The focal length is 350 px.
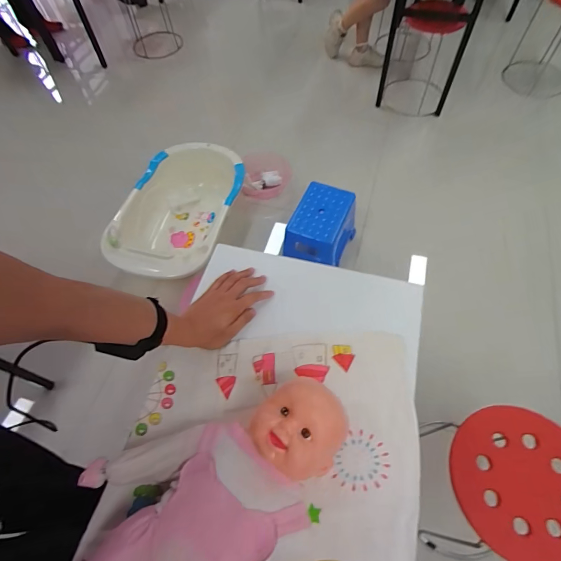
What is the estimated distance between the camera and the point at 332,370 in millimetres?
561

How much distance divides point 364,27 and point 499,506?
240.1 cm

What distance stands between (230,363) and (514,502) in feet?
2.164

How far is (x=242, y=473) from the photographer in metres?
0.415

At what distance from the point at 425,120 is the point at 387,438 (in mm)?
1971

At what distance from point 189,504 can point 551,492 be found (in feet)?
2.479

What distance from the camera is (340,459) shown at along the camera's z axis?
50.0cm

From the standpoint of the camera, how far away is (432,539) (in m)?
1.027

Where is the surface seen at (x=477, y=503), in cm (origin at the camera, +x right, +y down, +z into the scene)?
(40.3, 45.6, 72.7)

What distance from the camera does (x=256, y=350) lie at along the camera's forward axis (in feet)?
1.912

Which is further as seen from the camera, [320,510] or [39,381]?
[39,381]

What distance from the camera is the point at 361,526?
0.456 m

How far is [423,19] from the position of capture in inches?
67.80

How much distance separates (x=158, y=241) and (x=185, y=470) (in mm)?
1273

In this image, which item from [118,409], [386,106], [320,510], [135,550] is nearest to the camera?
[135,550]

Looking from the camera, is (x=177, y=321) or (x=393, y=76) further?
(x=393, y=76)

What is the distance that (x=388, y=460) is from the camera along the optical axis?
49.6 cm

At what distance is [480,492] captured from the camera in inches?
29.00

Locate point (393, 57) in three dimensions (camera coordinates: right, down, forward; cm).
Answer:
(71.3, -141.0, 224.6)

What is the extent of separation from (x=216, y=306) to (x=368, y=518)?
369 millimetres

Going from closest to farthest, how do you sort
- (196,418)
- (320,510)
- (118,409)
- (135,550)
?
(135,550)
(320,510)
(196,418)
(118,409)

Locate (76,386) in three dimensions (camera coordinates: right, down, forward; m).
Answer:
(-0.772, 0.400, 1.346)

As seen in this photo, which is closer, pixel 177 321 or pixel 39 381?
pixel 177 321
